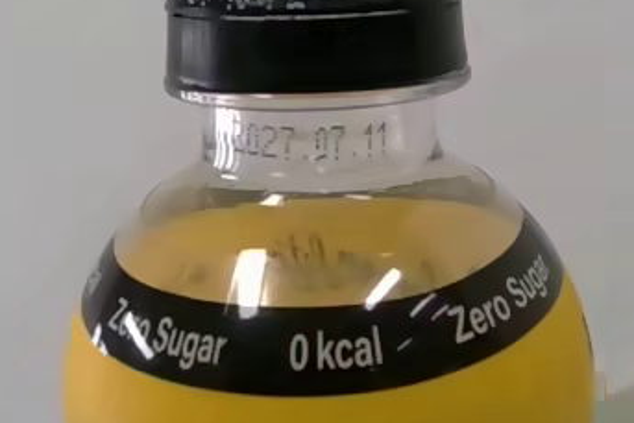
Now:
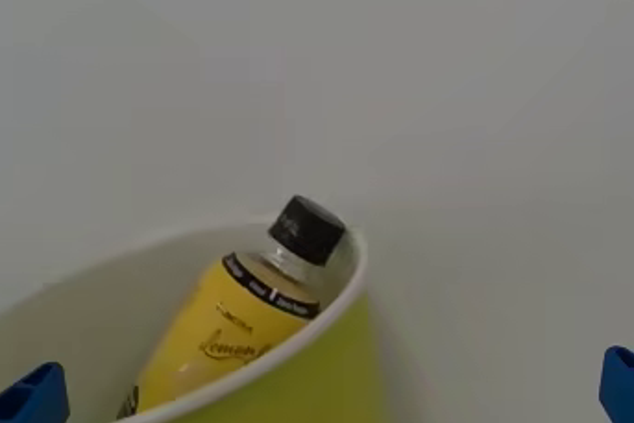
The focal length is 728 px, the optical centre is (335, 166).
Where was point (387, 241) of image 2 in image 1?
out of view
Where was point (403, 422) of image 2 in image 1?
out of view
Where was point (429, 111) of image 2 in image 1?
out of view
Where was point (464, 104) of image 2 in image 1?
out of view
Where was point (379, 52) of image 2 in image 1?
out of view
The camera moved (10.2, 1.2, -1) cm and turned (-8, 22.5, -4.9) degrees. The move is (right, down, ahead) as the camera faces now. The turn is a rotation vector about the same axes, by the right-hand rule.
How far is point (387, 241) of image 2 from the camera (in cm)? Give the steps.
Same point in image 1: out of view, so can't triangulate
Depth by eye ≈ 41.5 cm
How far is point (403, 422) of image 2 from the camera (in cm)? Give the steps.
Same point in image 1: out of view, so can't triangulate
Depth by eye ≈ 45.1 cm
